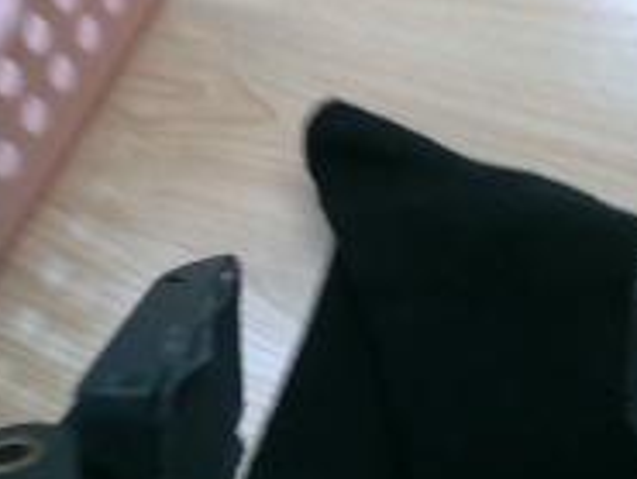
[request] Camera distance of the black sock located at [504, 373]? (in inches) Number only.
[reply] 7.0
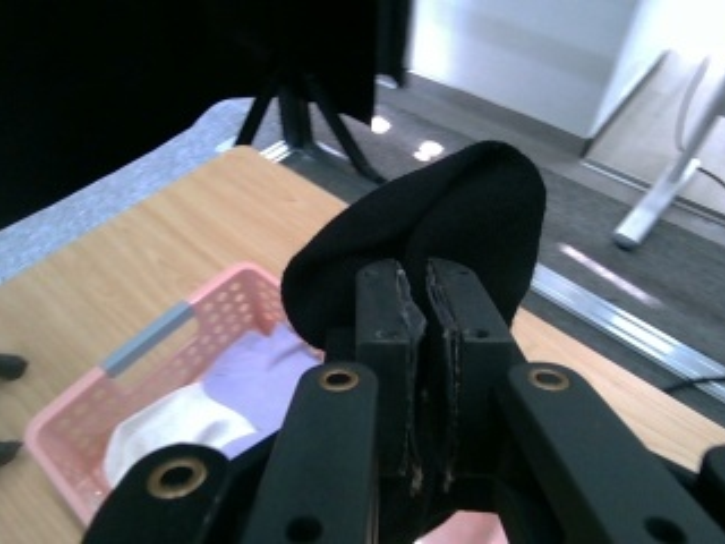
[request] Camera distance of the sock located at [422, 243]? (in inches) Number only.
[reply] 4.3
